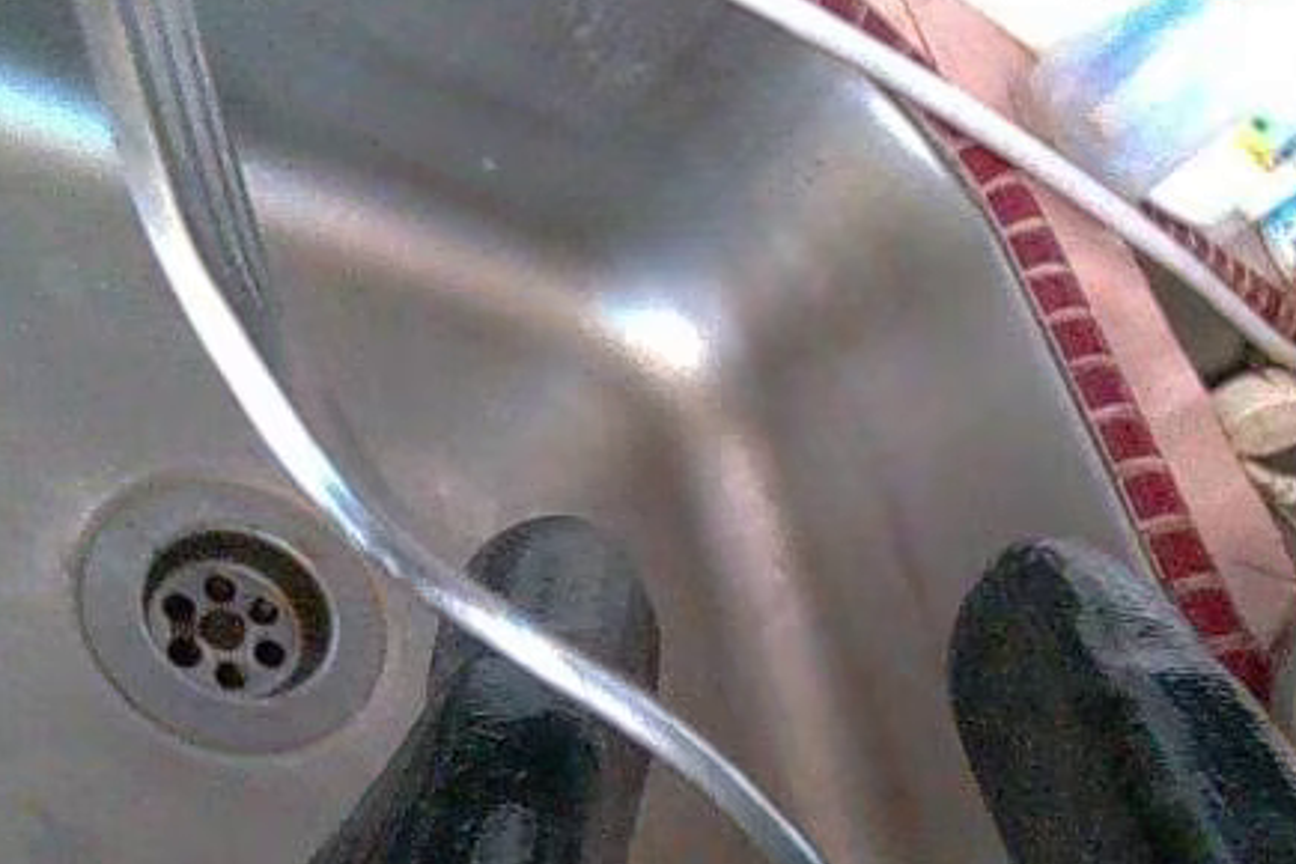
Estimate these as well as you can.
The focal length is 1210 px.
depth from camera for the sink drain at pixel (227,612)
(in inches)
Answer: It's roughly 12.2 inches from the lens.
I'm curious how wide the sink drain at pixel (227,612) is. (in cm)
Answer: I'd say 7.5 centimeters.
